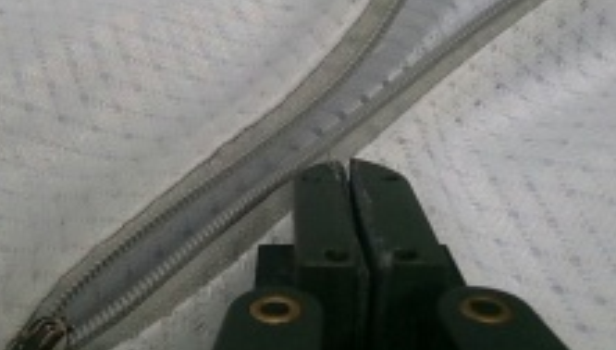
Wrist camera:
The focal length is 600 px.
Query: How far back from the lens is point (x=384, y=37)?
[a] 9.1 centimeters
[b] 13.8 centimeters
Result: b
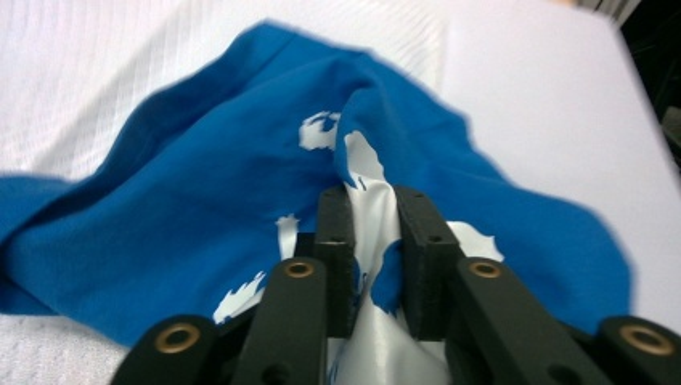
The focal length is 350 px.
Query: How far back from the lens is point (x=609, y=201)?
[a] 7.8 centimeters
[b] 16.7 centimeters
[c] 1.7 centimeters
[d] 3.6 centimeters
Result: b
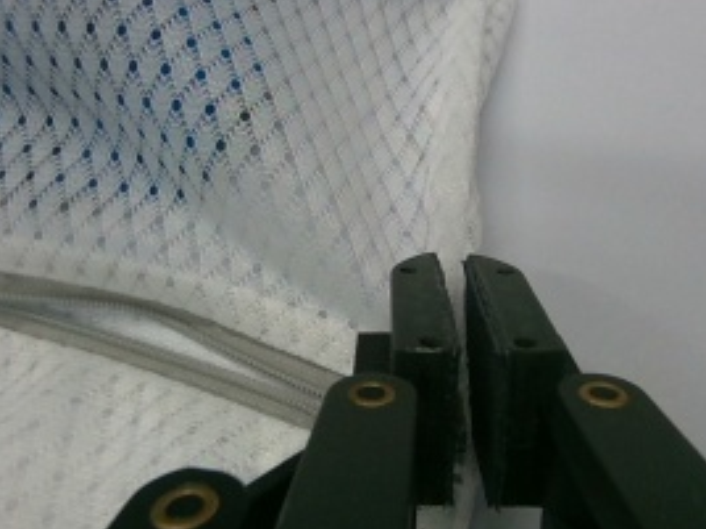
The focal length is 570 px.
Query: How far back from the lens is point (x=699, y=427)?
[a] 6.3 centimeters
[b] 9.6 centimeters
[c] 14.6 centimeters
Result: b
